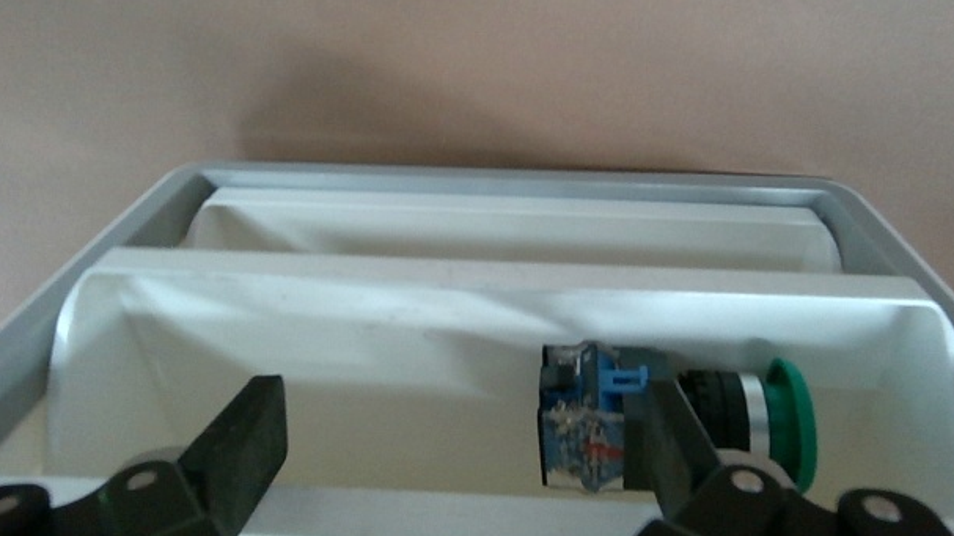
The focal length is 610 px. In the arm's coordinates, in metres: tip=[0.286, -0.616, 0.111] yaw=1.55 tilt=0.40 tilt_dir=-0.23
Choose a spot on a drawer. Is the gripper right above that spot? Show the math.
Drawer: pixel (469, 301)
Spot straight below the gripper: (466, 411)
Error right in the image ≈ -0.001 m
Error up in the image ≈ 0.016 m
Image right, in the arm's axes = (cos(yaw), sin(yaw)) = (cos(1.55), sin(1.55)) = (0.021, 1.000)
Image up, in the arm's axes = (-sin(yaw), cos(yaw)) = (-1.000, 0.021)
Move = error right × image right + error up × image up = -0.001 × (0.021, 1.000) + 0.016 × (-1.000, 0.021) = (-0.016, -0.001) m
Target = tip + move = (0.286, -0.616) + (-0.016, -0.001) = (0.270, -0.617) m
Distance to move = √((-0.016)² + (-0.001)²) = 0.016 m
Lined up (within 0.02 m)? 0.016 < 0.02, so yes
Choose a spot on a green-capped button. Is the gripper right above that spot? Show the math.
Green-capped button: pixel (736, 418)
Spot straight below the gripper: (466, 411)
Error right in the image ≈ 0.076 m
Error up in the image ≈ -0.010 m
Image right, in the arm's axes = (cos(yaw), sin(yaw)) = (cos(1.55), sin(1.55)) = (0.021, 1.000)
Image up, in the arm's axes = (-sin(yaw), cos(yaw)) = (-1.000, 0.021)
Move = error right × image right + error up × image up = 0.076 × (0.021, 1.000) + (-0.010) × (-1.000, 0.021) = (0.012, 0.076) m
Target = tip + move = (0.286, -0.616) + (0.012, 0.076) = (0.298, -0.540) m
Distance to move = √(0.012² + 0.076²) = 0.077 m
Lined up (within 0.02 m)? 0.077 ≥ 0.02, so no
